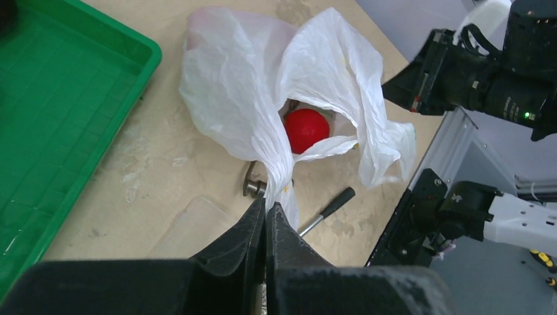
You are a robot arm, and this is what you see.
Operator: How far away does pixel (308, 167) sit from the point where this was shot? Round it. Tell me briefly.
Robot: Close to 49 cm.
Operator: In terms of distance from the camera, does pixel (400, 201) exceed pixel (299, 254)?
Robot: yes
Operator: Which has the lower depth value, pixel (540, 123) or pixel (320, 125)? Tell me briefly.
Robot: Looks like pixel (540, 123).
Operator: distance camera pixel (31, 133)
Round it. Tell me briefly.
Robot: Close to 34 cm.
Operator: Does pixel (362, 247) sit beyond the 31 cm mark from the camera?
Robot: yes
